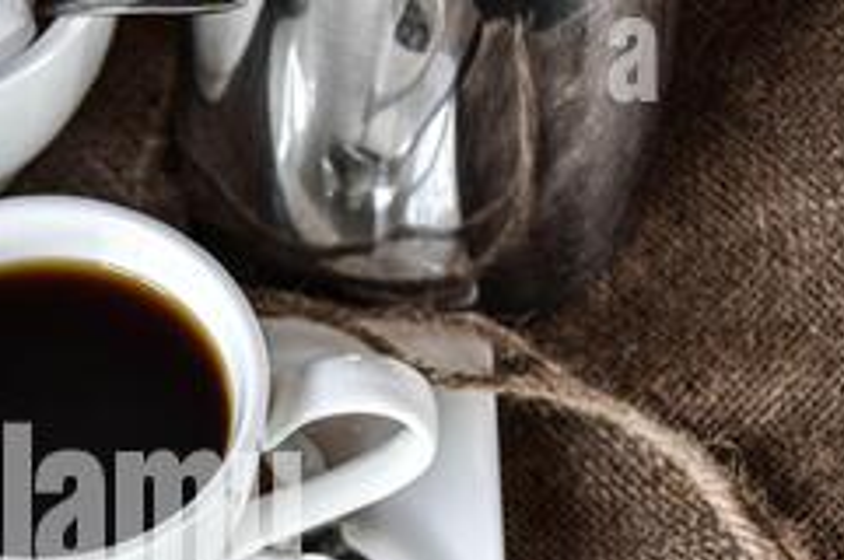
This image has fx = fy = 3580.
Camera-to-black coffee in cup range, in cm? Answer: 64.8 cm or so.
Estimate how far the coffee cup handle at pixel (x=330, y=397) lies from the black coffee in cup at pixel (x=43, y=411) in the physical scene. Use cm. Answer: ~5.5 cm
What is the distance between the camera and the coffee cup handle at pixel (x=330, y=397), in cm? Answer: It's 62.7 cm away.
